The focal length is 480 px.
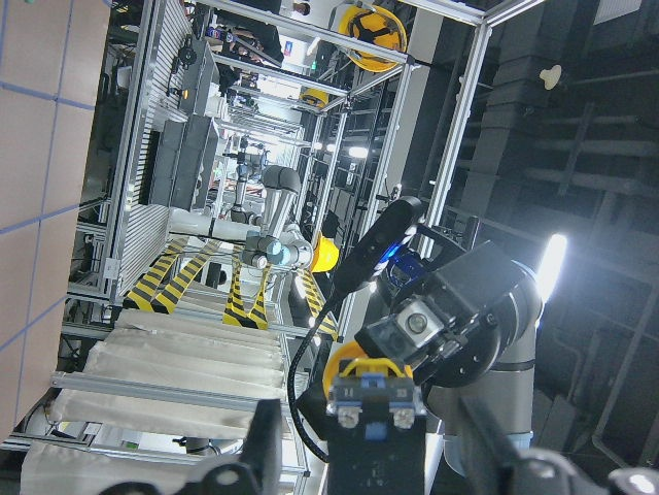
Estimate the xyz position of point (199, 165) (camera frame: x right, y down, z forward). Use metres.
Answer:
(-0.550, -0.346, 1.975)

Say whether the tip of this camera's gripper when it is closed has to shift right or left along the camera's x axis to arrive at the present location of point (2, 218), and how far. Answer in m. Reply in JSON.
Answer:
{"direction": "left", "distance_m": 0.574}

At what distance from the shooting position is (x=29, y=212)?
91.5cm

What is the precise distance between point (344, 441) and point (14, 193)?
2.806ft

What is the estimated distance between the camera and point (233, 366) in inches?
120.81

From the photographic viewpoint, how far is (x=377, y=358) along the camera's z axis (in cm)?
26.3

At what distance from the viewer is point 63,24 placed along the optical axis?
88.8 cm

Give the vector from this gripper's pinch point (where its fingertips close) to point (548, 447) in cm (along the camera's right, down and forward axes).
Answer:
(4.5, -0.5, -3.4)

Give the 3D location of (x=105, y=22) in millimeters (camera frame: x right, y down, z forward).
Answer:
(-529, -530, 1111)

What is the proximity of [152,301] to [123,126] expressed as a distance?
68.9 cm

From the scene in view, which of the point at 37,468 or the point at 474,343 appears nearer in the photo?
the point at 474,343

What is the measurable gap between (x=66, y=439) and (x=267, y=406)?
6.561 feet

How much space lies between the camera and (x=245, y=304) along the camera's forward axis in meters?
2.206

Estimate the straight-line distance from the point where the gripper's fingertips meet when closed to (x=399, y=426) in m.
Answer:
0.073

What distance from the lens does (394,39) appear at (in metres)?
1.921

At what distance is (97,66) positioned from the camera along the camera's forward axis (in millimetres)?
1116

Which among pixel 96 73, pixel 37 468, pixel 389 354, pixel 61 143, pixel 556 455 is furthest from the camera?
pixel 37 468

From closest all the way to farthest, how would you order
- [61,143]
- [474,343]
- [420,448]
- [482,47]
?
[420,448]
[474,343]
[61,143]
[482,47]

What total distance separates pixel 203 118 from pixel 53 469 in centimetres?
142.1

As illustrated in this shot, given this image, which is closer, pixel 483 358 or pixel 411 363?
pixel 411 363

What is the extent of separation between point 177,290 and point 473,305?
79.30 inches

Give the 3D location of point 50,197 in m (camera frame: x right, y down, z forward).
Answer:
(-0.592, -0.109, 1.003)

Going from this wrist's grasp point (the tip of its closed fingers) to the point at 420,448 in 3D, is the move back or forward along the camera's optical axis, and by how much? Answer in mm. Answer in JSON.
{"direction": "forward", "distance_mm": 67}

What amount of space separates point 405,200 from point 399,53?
5.490ft

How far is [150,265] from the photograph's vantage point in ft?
8.473

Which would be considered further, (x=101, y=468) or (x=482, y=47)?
(x=101, y=468)

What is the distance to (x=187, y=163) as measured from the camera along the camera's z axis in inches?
77.25
